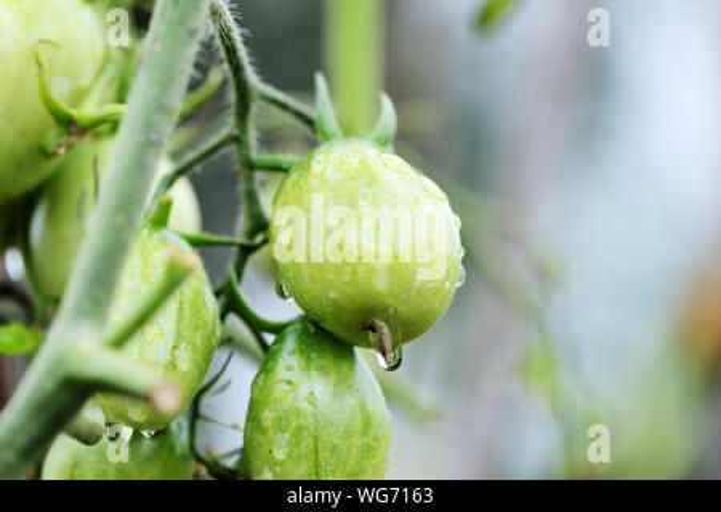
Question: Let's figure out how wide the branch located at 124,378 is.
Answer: 6 mm

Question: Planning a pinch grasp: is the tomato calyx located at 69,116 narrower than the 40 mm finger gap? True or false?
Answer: true

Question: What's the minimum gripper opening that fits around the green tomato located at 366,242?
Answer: 38 mm

